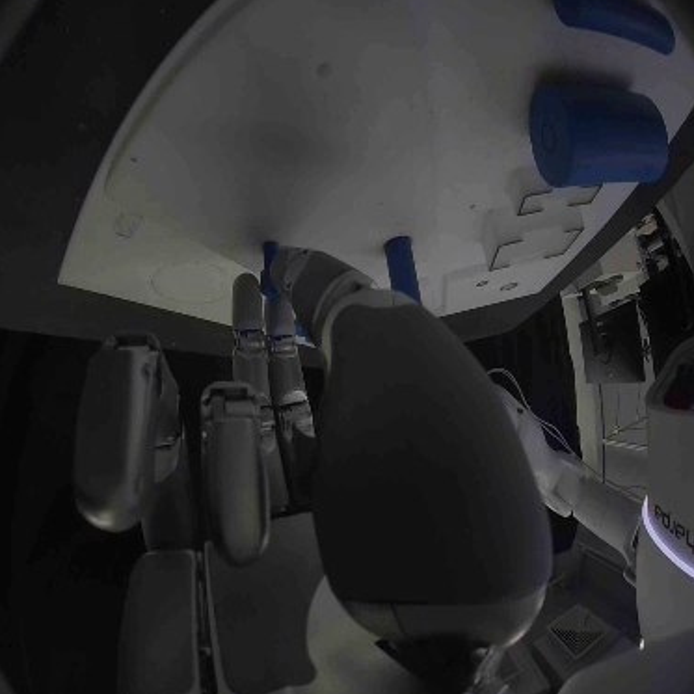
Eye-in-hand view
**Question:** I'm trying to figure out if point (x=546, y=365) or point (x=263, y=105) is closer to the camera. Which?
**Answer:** point (x=263, y=105)

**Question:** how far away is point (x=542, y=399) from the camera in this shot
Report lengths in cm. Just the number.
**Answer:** 109.8

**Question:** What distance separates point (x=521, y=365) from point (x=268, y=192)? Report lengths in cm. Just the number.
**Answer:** 139.5

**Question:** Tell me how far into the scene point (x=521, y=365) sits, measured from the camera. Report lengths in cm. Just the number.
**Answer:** 112.7

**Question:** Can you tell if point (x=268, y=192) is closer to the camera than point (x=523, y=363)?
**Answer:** Yes

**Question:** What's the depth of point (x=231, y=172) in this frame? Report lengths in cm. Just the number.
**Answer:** 8.7

